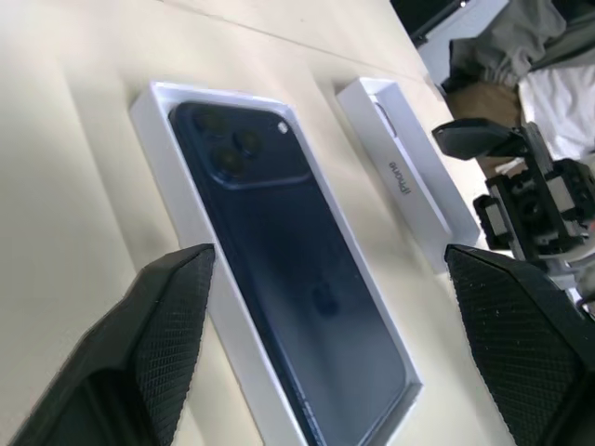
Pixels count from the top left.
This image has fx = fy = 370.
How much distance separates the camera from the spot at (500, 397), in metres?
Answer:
The camera is 0.075 m from the spot at (500, 397).
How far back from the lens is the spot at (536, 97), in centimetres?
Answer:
Looks like 87.1 cm.
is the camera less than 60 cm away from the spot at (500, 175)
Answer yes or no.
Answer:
yes
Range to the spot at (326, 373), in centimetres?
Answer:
About 15.1 cm.
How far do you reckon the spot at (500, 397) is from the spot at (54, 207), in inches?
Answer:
Best guess: 5.4 in.
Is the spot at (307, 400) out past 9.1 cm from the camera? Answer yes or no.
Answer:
yes
